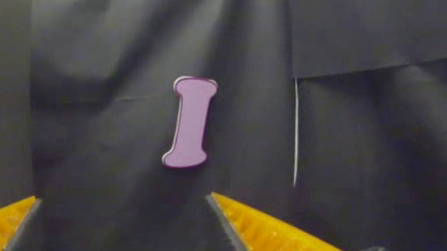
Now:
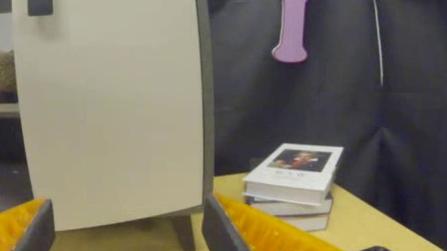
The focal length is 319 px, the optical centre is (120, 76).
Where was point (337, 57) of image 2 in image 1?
[243, 155]
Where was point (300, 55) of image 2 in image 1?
[197, 158]
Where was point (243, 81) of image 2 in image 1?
[124, 188]
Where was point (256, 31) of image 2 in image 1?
[146, 132]
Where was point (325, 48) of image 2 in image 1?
[230, 146]
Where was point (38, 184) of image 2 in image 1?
out of view
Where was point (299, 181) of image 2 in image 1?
out of view
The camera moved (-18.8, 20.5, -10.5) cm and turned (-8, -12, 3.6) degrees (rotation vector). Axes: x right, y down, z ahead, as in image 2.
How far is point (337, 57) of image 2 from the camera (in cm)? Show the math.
Match in image 1: (243, 155)
Lens distortion: too large to triangulate
Depth by eye ≈ 89.8 cm
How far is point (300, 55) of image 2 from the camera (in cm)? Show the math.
Match in image 1: (197, 158)
Lens distortion: too large to triangulate
Depth by eye ≈ 92.2 cm
